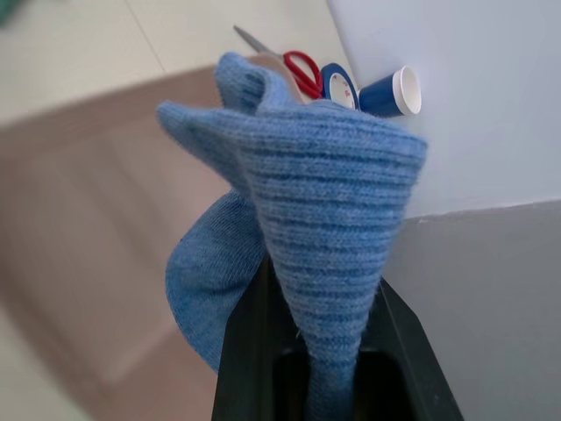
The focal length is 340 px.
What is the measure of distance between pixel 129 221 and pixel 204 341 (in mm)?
177

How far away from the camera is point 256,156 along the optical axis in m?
0.06

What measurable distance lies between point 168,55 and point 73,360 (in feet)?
0.81

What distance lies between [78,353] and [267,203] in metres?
0.21

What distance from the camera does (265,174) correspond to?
0.06 metres

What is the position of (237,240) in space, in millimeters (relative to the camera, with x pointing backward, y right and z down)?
(-97, -12, 9)

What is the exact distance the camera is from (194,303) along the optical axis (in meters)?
0.10

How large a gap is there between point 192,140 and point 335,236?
4.1cm

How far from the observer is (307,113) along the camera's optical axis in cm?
5.4

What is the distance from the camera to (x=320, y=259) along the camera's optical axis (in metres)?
0.05

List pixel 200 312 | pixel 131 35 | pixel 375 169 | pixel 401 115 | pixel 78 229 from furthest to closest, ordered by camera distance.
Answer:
pixel 401 115 → pixel 131 35 → pixel 78 229 → pixel 200 312 → pixel 375 169

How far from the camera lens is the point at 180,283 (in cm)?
9.9

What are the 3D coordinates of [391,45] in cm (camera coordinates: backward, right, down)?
(-57.0, 18.5, -27.2)

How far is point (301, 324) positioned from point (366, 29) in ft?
2.05

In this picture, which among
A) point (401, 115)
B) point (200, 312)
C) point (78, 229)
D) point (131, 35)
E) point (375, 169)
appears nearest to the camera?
point (375, 169)

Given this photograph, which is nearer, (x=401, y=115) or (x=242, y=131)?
(x=242, y=131)

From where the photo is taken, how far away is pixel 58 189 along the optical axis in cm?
21.4

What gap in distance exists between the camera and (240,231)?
0.323 feet

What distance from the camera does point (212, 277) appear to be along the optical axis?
0.10 meters

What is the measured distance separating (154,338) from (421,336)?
0.760 ft

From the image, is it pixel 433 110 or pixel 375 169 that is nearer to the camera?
pixel 375 169

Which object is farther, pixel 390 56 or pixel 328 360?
pixel 390 56

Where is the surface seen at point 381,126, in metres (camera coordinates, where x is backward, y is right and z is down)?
(-0.054, 0.016, -0.013)
